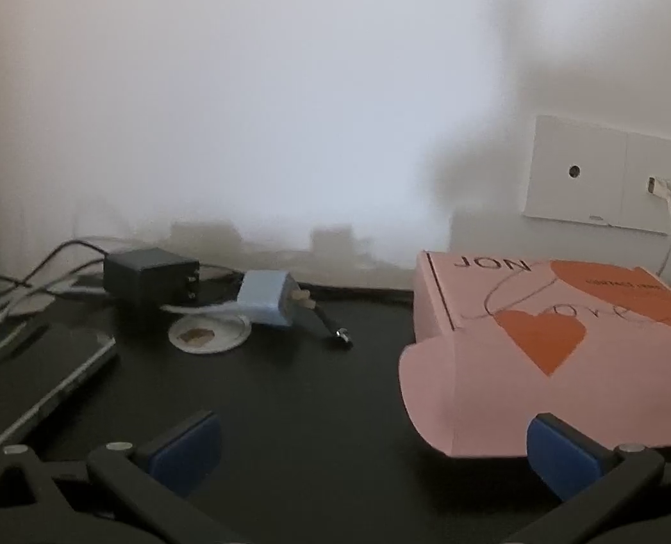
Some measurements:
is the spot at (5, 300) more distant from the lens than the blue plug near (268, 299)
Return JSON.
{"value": true}
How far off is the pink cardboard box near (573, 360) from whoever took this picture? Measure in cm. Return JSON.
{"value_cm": 19.8}
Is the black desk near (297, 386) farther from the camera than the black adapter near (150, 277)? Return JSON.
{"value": false}
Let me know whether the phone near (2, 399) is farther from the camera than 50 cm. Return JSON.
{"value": false}
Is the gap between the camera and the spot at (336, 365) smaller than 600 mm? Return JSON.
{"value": true}
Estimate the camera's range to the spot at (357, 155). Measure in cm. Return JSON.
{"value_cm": 38.3}
